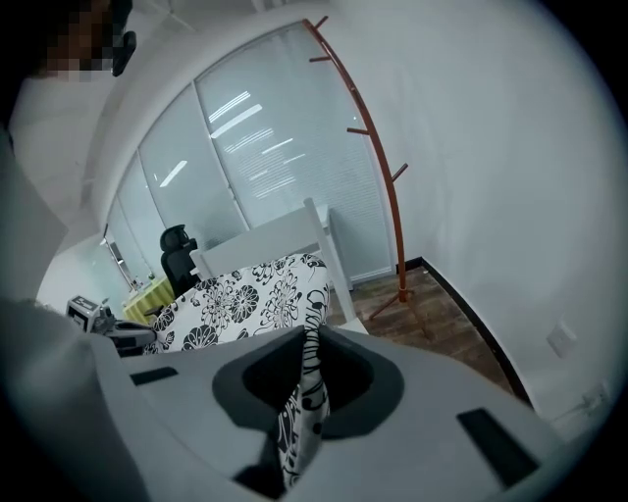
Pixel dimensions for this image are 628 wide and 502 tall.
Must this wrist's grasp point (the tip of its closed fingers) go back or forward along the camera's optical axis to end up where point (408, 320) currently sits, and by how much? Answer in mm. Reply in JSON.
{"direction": "forward", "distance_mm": 714}

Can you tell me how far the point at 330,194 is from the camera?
107.7 centimetres

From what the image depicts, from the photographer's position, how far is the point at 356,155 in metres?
0.952

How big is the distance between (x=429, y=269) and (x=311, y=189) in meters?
1.156

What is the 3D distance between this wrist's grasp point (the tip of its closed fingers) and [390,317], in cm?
103.5

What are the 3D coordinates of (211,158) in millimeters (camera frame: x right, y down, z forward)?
(-985, -912, 1121)

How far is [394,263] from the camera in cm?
115.1

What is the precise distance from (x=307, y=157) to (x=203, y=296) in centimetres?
112.8

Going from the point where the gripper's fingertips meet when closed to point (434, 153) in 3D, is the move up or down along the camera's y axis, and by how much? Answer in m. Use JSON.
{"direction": "up", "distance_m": 0.589}

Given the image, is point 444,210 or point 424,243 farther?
point 424,243

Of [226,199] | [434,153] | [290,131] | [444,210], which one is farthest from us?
[226,199]

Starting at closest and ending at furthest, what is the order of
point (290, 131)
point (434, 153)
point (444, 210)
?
point (434, 153) < point (444, 210) < point (290, 131)

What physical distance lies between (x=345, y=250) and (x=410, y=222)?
55.9 centimetres

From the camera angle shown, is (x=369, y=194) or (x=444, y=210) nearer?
(x=444, y=210)

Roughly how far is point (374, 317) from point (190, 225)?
6.649 ft

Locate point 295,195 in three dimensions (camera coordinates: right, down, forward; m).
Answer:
(-0.140, -0.451, 1.122)

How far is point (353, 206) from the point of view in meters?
1.072

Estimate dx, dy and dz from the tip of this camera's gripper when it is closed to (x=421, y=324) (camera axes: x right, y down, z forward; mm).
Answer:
(688, 399, 655)

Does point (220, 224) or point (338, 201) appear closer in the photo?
point (338, 201)

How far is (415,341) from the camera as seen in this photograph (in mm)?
701

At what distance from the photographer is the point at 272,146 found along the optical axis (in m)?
1.028

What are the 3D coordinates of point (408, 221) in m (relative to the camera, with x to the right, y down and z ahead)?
(0.727, -0.241, 1.007)

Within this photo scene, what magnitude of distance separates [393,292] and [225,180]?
174.8 centimetres

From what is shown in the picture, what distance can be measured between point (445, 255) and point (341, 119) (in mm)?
1264

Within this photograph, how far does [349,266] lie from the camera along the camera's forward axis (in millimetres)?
1239

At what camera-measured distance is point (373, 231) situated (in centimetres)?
110.4

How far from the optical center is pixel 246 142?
41.07 inches
